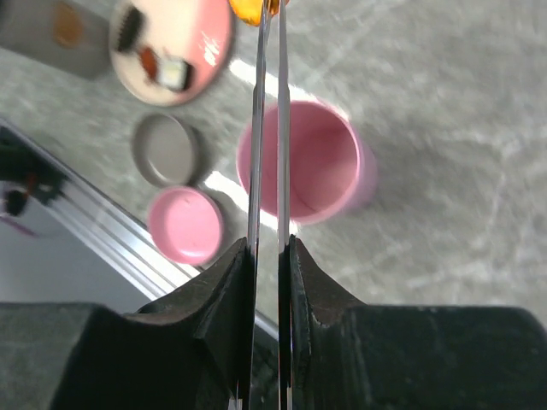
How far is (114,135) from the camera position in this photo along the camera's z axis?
545mm

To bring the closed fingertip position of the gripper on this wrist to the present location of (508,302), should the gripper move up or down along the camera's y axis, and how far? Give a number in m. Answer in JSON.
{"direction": "down", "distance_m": 0.089}

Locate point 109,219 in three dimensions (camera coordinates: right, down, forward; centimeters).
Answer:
(-27.9, 2.6, 54.9)

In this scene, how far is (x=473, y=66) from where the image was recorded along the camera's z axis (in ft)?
1.20

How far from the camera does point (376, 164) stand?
399mm

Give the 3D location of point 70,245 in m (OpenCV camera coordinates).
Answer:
(-0.364, 0.074, 0.581)

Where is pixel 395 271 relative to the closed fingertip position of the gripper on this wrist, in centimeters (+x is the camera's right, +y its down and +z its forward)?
(14.2, 6.2, 24.7)

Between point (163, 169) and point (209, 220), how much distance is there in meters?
0.11

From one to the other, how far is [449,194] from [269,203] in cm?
21.3

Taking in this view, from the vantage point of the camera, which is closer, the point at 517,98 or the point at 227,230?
the point at 517,98

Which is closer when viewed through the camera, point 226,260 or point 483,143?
point 226,260

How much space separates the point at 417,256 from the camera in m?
0.39

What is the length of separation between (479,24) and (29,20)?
0.54 meters

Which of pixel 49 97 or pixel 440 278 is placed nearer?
pixel 440 278

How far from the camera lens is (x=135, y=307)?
0.53 meters

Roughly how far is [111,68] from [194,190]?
27.6 cm

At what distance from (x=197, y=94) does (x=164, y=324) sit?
489 millimetres

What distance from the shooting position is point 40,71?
605 mm

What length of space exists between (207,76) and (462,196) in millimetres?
363

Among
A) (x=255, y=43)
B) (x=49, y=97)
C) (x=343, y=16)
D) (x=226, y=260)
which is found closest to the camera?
(x=226, y=260)

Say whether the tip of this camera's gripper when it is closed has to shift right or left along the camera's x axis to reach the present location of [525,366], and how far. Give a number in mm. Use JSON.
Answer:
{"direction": "right", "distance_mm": 28}

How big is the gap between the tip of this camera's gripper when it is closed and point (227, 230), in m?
0.33

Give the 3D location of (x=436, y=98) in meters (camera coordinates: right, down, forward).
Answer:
(0.177, -0.119, 0.379)

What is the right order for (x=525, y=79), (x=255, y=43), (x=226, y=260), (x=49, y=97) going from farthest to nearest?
(x=49, y=97)
(x=255, y=43)
(x=525, y=79)
(x=226, y=260)

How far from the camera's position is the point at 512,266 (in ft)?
1.17

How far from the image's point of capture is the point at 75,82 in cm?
57.5

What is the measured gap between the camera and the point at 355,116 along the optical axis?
0.41 m
